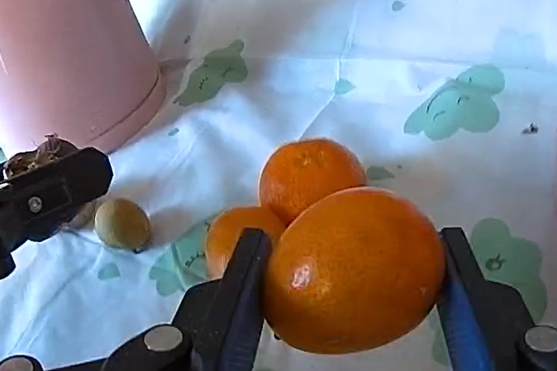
**What camera-frame translation would place the jug seen at (54, 54) exactly where the orange seen at (353, 273) is (left/right, up/down, forward/back)?**
182 millimeters right, 67 millimeters down and 182 millimeters back.

**Would the orange seen at (353, 273) turn out narrow enough for fingers spreading to 80 millimeters? (Y/N)**
Y.

